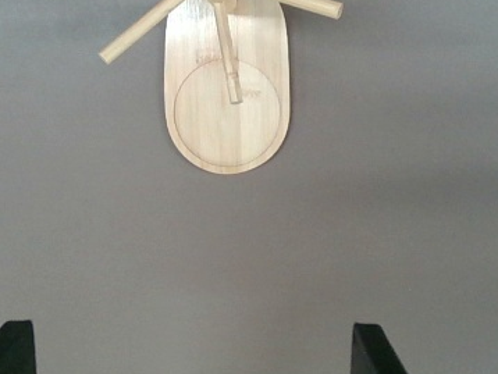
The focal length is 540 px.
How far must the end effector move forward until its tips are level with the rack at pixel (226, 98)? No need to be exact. About 17 in, forward only.
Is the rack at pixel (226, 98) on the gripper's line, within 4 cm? No.
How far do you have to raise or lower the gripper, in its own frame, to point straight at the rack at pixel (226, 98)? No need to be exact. It's 3 in up in the gripper's frame.
